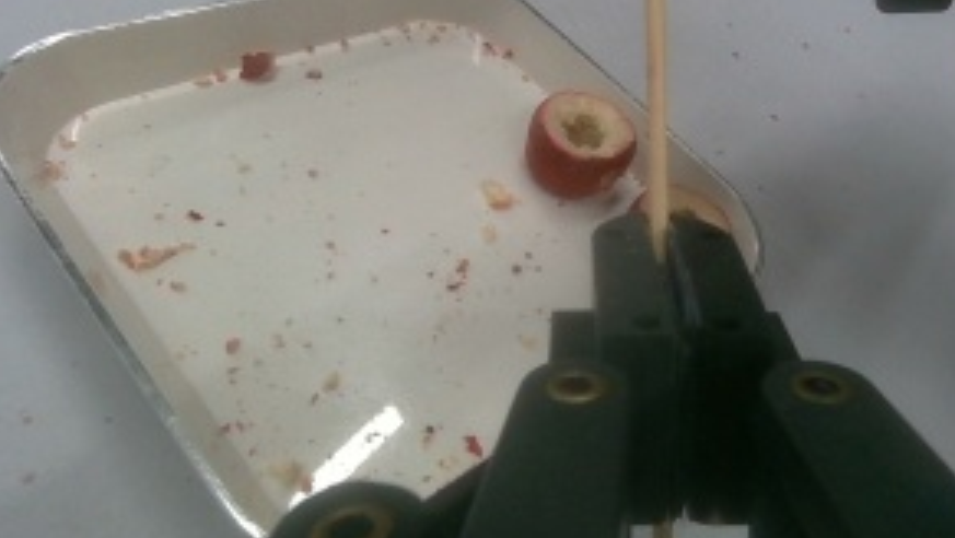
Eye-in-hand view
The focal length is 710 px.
[request] how wide the red fruit slice at (579,145) is? Answer in centimetres.
[reply] about 2.9 cm
[request] which is nearer, the tray or the red fruit slice at (579,145)
[reply] the tray
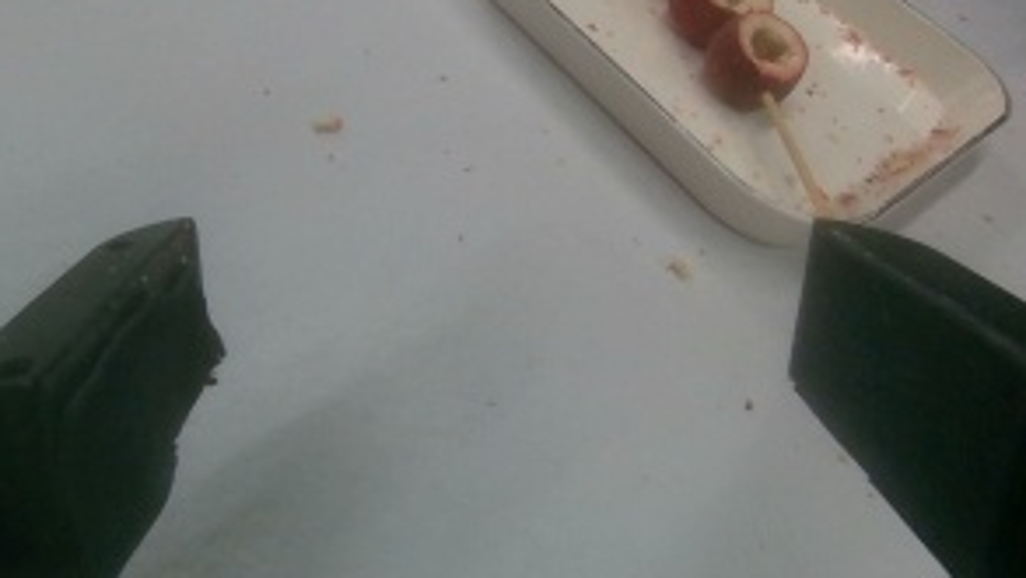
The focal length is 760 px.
[request] how wide the red cored fruit at (754,50) is? Answer in centimetres.
[reply] about 2.9 cm
[request] which is nearer, the white tray or the thin wooden skewer
[reply] the thin wooden skewer
